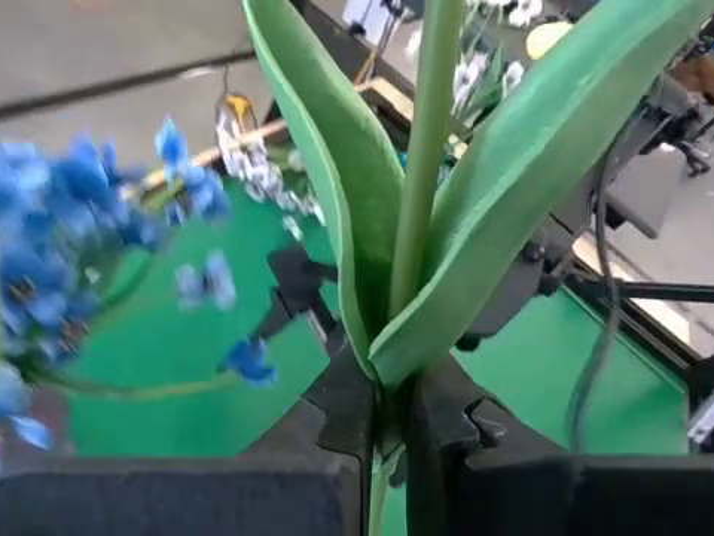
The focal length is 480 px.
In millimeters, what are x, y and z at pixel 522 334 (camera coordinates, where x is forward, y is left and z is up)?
(686, -232, -93)

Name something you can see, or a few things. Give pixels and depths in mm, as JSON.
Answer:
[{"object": "long leaves", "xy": [345, 194], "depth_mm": 94}]

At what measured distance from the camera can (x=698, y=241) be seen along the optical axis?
127.07 inches

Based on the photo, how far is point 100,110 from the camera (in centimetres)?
173.3

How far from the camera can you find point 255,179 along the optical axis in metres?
0.601

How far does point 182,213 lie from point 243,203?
39.0 centimetres

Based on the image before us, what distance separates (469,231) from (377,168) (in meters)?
0.025

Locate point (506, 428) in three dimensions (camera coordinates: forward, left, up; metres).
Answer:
(0.065, -0.020, -0.021)

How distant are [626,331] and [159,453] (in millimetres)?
734

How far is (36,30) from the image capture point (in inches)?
71.90

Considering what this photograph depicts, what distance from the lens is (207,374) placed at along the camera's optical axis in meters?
0.443

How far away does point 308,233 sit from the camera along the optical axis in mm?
615

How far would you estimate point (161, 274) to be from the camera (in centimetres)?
48.4

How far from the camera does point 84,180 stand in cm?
17.1

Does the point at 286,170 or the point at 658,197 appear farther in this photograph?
the point at 658,197

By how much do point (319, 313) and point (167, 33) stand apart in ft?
7.686

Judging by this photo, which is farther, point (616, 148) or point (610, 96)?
point (616, 148)

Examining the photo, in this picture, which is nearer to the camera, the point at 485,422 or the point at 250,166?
the point at 485,422
